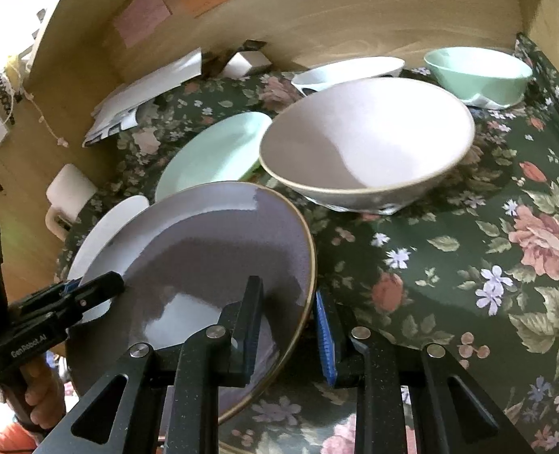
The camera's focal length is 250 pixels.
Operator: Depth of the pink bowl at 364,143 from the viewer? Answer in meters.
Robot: 0.207
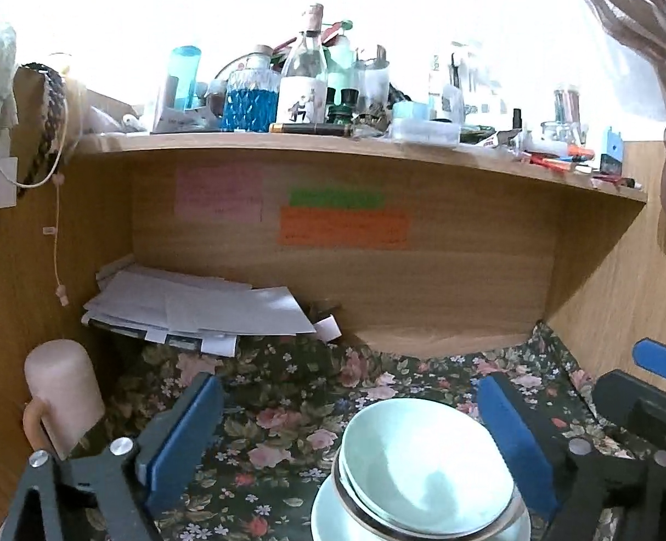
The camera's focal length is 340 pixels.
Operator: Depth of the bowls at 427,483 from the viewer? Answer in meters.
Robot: 0.247
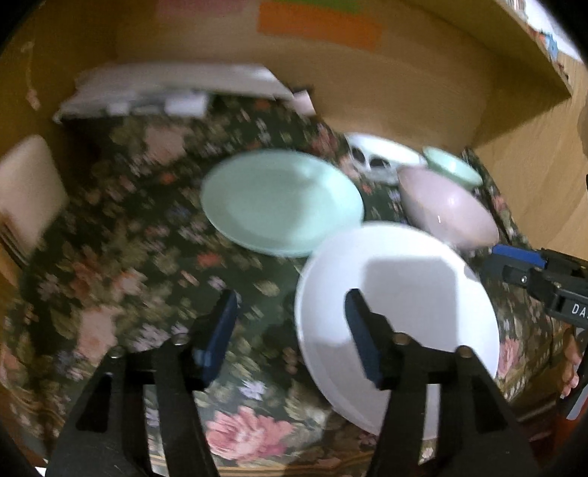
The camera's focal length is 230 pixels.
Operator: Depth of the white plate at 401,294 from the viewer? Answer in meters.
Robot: 0.195
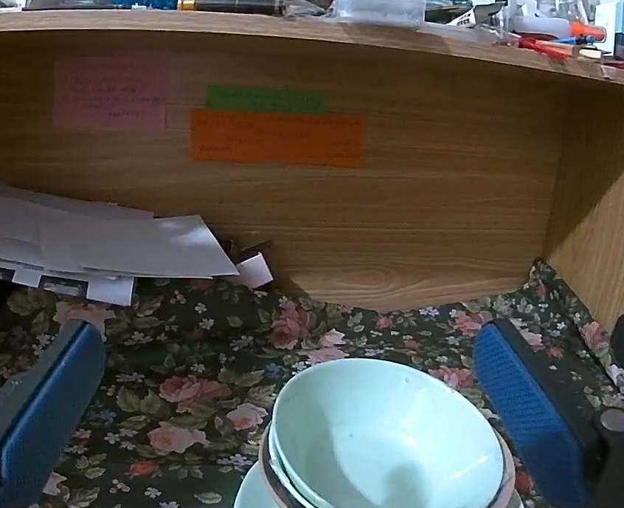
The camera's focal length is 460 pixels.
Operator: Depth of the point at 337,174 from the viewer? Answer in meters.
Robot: 0.553
